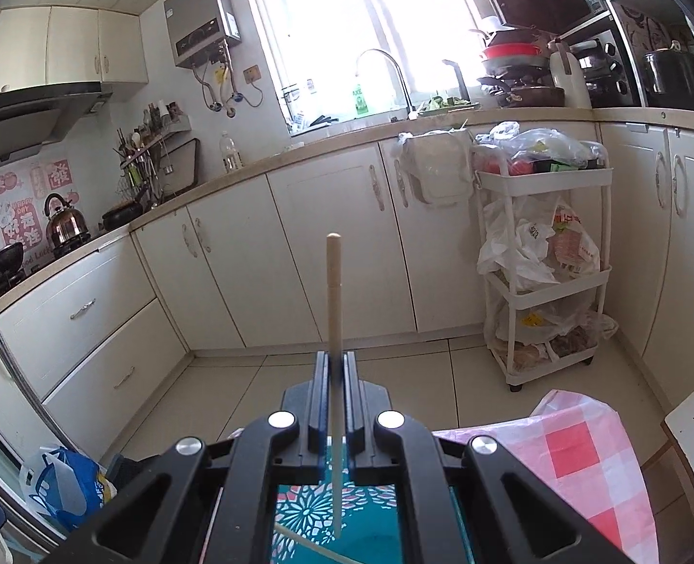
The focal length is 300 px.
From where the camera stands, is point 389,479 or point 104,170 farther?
point 104,170

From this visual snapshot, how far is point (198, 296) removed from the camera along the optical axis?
3.855 ft

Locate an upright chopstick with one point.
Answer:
(333, 295)

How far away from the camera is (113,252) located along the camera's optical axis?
0.979 metres

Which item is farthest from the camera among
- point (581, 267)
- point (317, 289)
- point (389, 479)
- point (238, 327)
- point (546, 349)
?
point (238, 327)

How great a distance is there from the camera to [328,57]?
1187 millimetres

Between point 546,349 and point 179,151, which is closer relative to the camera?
point 546,349

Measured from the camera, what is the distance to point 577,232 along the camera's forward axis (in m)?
0.647

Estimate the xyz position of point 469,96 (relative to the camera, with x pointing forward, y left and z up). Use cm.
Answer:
(110.9, -58.1, 86.8)

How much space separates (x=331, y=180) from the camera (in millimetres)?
870

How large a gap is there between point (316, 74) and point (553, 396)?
157.5 centimetres

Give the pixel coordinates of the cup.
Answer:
(305, 517)

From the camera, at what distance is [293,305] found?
1.104 m

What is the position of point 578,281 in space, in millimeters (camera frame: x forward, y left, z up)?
(610, -610, 5)

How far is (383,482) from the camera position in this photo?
0.219ft

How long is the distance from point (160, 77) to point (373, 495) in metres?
2.078

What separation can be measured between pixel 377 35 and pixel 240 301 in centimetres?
143.7

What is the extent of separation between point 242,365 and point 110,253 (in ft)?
2.574

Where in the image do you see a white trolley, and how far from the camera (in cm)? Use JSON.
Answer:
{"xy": [547, 275], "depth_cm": 62.8}

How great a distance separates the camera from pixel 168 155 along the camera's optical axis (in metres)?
1.342
